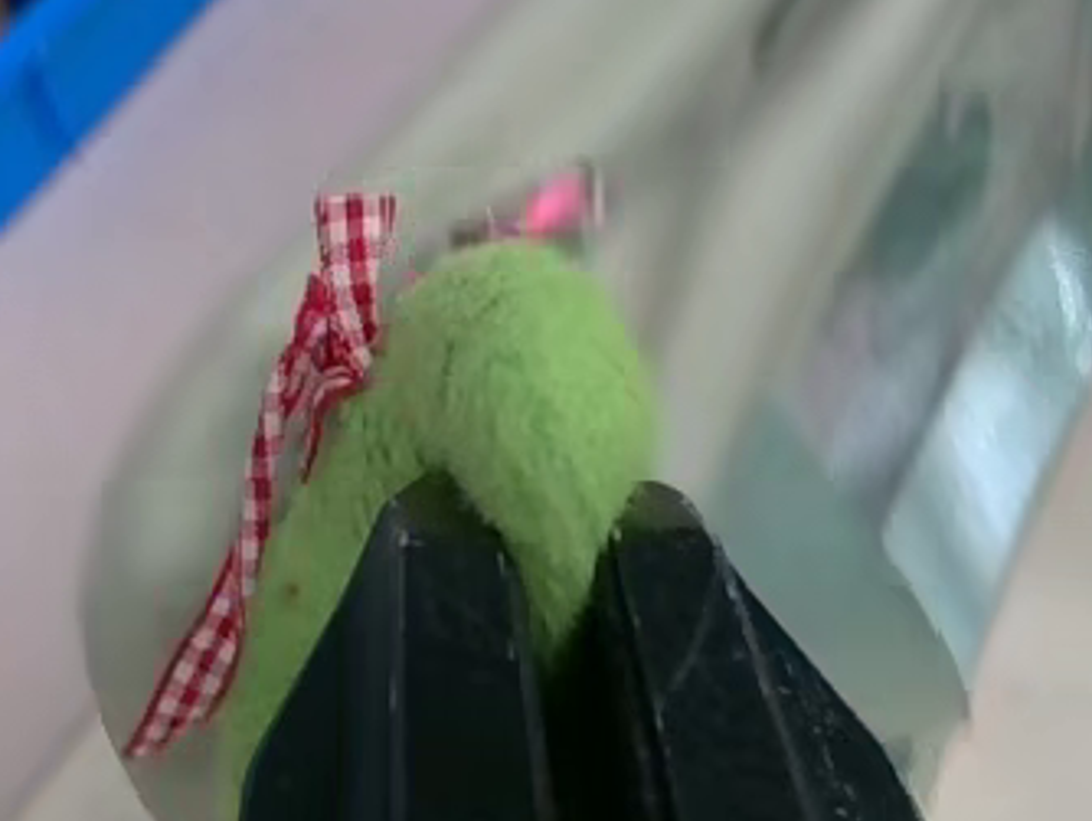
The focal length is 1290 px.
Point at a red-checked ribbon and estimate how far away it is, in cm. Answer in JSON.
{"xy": [322, 348], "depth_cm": 11.3}
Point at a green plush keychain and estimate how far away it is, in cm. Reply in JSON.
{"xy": [495, 394], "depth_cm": 8.7}
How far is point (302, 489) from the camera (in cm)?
11.2
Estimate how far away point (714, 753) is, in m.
0.064
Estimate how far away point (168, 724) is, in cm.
12.8
